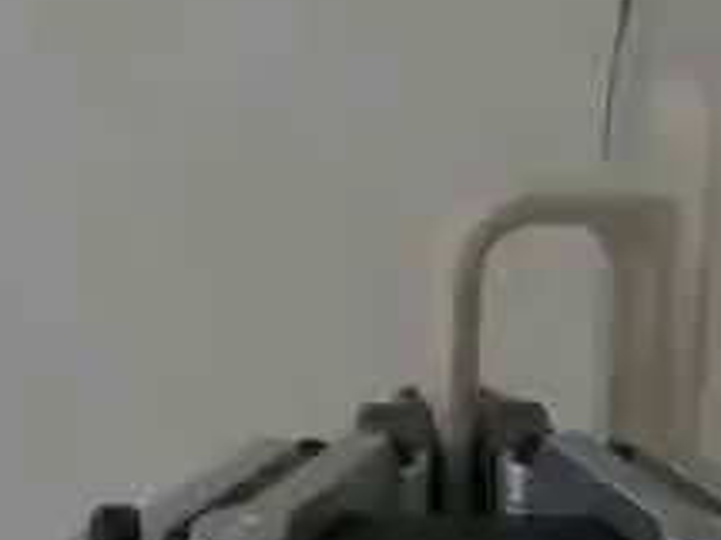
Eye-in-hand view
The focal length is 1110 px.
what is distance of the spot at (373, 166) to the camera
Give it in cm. 56
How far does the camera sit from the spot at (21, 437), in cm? 63
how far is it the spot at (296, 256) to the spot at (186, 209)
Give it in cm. 6
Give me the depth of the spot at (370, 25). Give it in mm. 543
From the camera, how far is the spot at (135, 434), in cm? 62
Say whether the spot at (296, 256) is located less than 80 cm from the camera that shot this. Yep.
